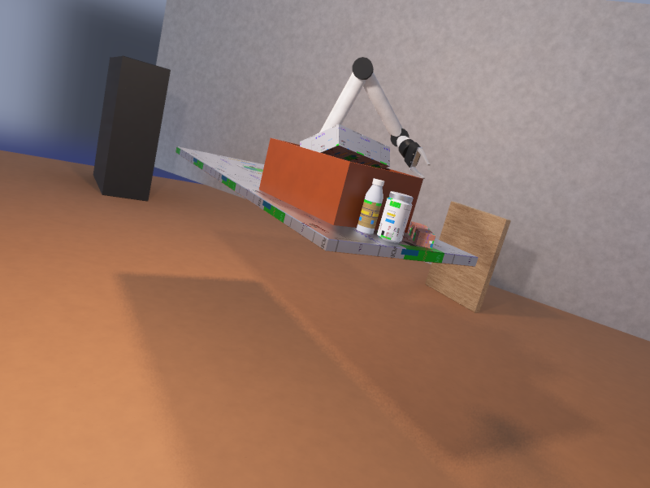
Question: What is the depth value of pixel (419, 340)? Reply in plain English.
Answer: Pixel (419, 340) sits about 8.3 ft away.

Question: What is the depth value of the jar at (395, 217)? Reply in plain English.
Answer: The jar at (395, 217) sits about 3.9 ft away.

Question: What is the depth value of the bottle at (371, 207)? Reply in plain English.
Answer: The bottle at (371, 207) sits about 4.0 ft away.

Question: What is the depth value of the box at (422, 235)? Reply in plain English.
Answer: The box at (422, 235) sits about 4.1 ft away.

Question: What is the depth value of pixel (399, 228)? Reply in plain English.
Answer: Pixel (399, 228) sits about 3.9 ft away.

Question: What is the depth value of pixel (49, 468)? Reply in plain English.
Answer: Pixel (49, 468) sits about 3.6 ft away.

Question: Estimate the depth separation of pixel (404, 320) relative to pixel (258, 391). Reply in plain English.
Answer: 3.6 ft more distance.

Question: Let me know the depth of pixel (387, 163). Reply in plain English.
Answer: That's 4.8 ft.

